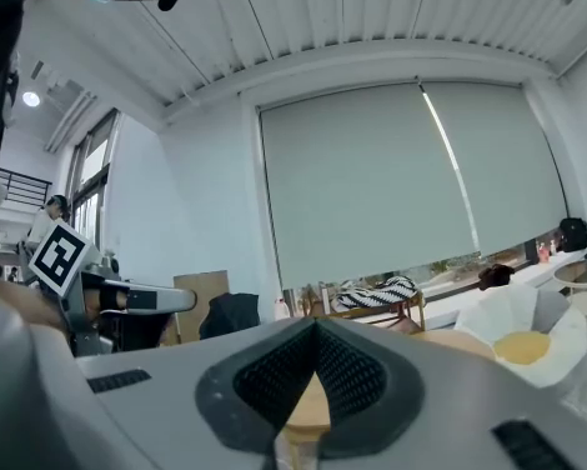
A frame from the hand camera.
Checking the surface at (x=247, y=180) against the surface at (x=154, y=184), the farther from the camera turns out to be the surface at (x=154, y=184).
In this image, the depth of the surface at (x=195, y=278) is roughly 1.58 m.
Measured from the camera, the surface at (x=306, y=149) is 1.60 m away.
